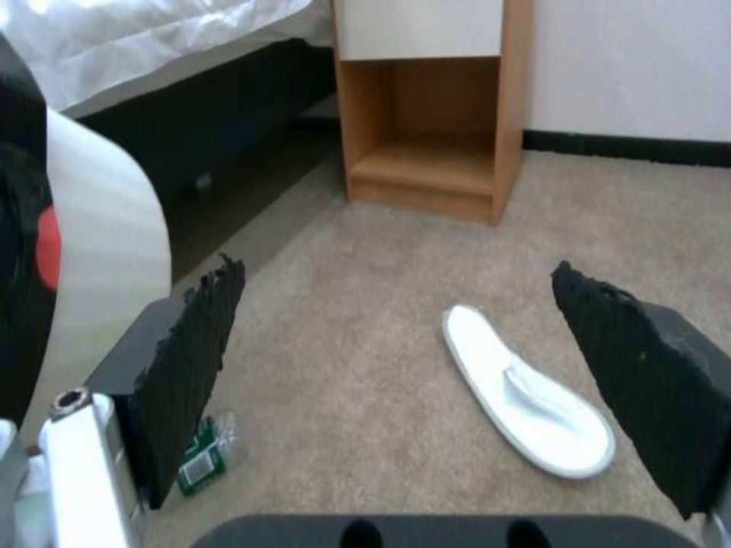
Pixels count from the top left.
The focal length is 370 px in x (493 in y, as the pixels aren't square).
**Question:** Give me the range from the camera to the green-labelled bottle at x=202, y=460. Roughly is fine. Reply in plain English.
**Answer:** The camera is separated from the green-labelled bottle at x=202, y=460 by 18 in.

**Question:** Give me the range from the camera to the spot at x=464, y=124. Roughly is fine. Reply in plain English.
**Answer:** The camera is separated from the spot at x=464, y=124 by 44 in.

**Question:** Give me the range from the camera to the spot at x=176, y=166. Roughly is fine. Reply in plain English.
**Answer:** The camera is separated from the spot at x=176, y=166 by 26 in.

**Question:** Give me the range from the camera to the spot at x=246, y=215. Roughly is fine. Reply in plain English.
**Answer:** The camera is separated from the spot at x=246, y=215 by 41 in.

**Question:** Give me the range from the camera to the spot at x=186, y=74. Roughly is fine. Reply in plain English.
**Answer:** The camera is separated from the spot at x=186, y=74 by 24 in.

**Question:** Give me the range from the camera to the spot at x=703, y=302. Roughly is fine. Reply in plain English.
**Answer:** The camera is separated from the spot at x=703, y=302 by 25 in.

